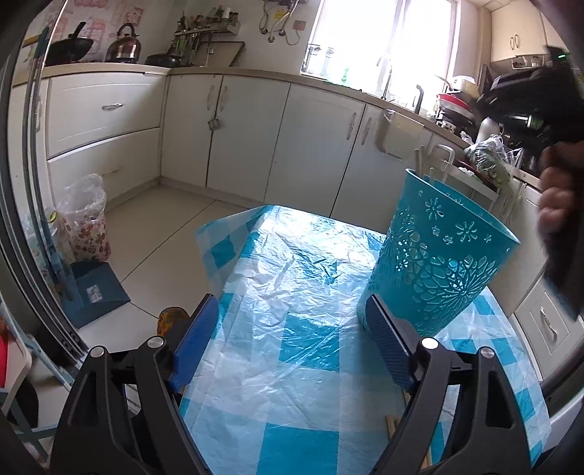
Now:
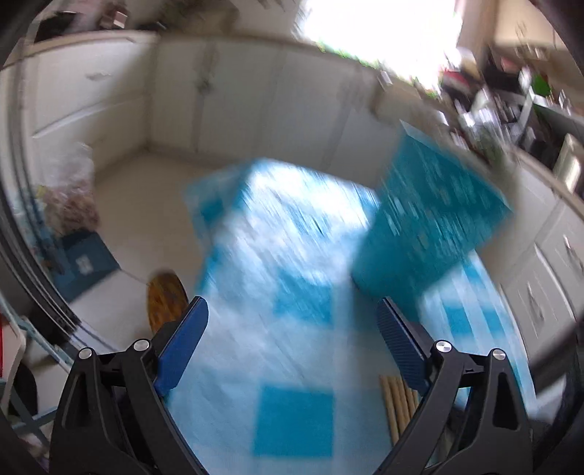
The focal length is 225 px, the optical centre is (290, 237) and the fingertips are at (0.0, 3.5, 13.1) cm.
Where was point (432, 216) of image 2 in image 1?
[434, 253]
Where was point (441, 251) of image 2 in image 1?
[444, 287]
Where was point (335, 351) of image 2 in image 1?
[341, 394]
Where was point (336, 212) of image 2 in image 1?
[344, 256]
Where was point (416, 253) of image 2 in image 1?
[420, 293]
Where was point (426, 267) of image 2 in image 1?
[431, 305]
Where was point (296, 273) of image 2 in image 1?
[302, 317]
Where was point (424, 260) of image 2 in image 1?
[428, 298]
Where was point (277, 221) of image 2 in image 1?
[285, 266]
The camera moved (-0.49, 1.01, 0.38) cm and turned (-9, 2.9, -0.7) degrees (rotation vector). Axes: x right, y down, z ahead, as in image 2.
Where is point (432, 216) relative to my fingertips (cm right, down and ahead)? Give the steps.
In image 1: (434, 253)
Lens distortion: too large to triangulate
Estimated depth ~ 14.6 cm
Right of the camera ~ 10.8 cm
Down from the camera ~ -1.6 cm
From the fingertips = (right, down, depth) - fingertips = (10.8, -1.6, 14.6) - (0.0, 3.5, 13.1) = (10.8, -5.1, 1.5) cm
If I closed now, would that point be between the fingertips? no
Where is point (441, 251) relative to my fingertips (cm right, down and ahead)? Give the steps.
In image 1: (444, 287)
Lens distortion: too large to triangulate
Estimated depth ~ 15.2 cm
Right of the camera ~ 12.2 cm
Down from the camera ~ 1.1 cm
From the fingertips = (right, down, depth) - fingertips = (12.2, 1.1, 15.2) - (0.0, 3.5, 13.1) = (12.2, -2.4, 2.1) cm
If I closed now, would that point be between the fingertips? no
